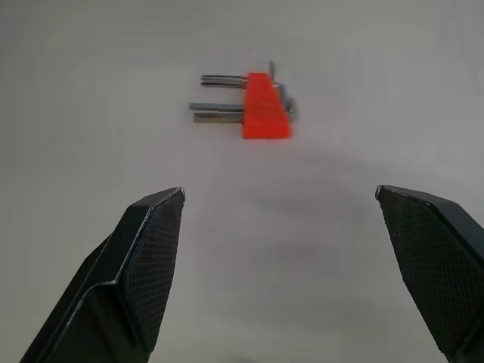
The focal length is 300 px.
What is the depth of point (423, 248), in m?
0.076
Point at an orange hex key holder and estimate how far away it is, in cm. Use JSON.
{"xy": [268, 111], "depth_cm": 19.7}
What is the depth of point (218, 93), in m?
0.211
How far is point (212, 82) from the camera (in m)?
0.213
